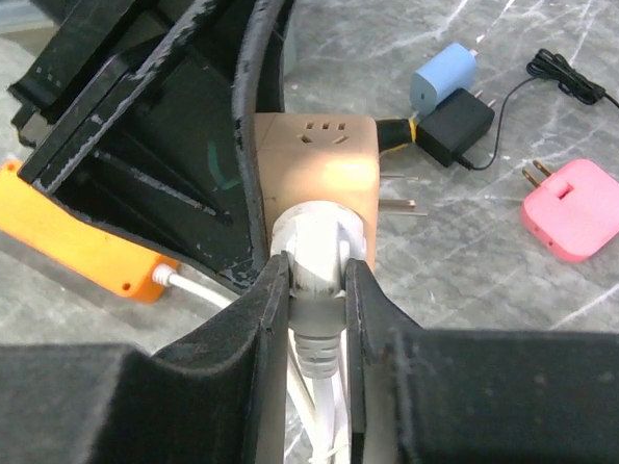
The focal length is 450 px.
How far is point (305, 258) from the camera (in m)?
0.139
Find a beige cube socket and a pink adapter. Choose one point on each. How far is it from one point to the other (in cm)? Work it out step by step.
Beige cube socket: pixel (316, 147), depth ~ 16.3 cm
Pink adapter: pixel (581, 208), depth ~ 30.5 cm
Difference in the image plane ~ 17.3 cm
Depth difference = 30.5 - 16.3 = 14.2 cm
Total distance = sqrt(difference in the image plane**2 + depth difference**2) = sqrt(17.3**2 + 14.2**2) = 22.4 cm
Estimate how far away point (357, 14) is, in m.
0.416
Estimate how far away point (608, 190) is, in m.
0.308
